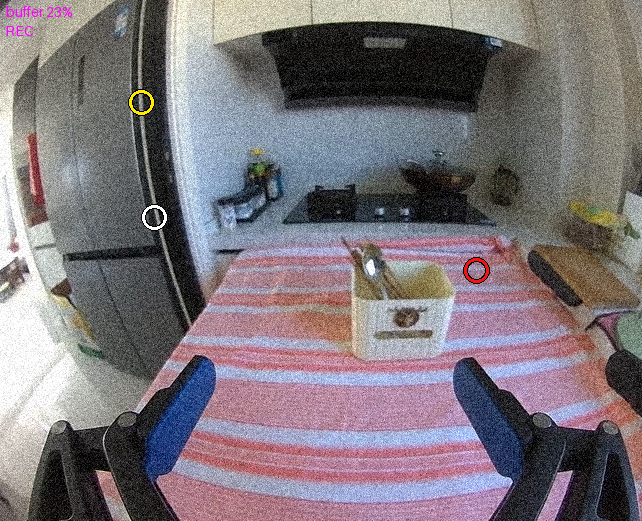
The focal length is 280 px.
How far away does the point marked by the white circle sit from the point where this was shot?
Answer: about 84.5 centimetres
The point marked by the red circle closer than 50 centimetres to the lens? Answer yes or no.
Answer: no
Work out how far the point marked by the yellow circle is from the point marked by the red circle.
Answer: about 112.1 centimetres
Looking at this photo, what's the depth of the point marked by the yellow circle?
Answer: about 66.5 centimetres
